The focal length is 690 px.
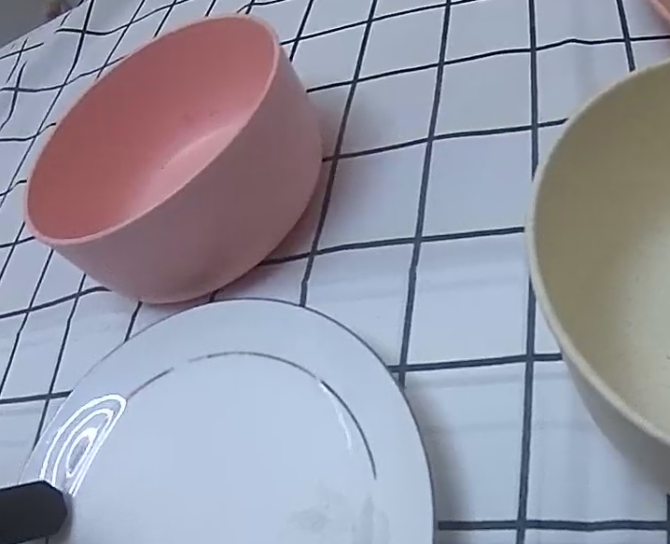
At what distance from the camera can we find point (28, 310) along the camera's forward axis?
30.9cm

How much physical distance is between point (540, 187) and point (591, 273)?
0.096 feet

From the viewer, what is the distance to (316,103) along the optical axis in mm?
300

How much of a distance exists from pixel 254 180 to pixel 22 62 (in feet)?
1.340

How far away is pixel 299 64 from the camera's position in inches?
12.73

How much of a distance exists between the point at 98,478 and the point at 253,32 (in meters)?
0.170

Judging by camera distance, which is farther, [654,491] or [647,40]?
[647,40]

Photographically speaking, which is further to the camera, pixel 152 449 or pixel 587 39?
pixel 587 39

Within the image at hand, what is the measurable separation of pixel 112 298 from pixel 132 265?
0.062 metres

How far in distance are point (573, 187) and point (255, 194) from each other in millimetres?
107

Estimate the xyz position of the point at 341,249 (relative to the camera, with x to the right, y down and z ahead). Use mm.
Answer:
(2, -8, 241)

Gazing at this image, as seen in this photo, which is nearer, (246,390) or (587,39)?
(246,390)

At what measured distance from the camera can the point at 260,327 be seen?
224mm

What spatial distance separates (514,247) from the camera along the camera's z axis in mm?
212

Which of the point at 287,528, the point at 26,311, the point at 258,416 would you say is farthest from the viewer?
the point at 26,311

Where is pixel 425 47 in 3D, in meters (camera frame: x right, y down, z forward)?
(0.037, -0.100, 0.292)

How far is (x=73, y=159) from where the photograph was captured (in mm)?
272

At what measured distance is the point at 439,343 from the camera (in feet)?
0.666

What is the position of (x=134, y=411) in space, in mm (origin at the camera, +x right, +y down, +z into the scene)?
(-71, 47, 234)

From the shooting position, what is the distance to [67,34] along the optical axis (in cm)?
45.8

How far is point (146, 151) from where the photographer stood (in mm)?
293

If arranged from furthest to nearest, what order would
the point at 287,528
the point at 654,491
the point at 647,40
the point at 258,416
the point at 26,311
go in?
the point at 26,311 > the point at 647,40 > the point at 258,416 > the point at 287,528 > the point at 654,491

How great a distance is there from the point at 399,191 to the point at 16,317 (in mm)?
192
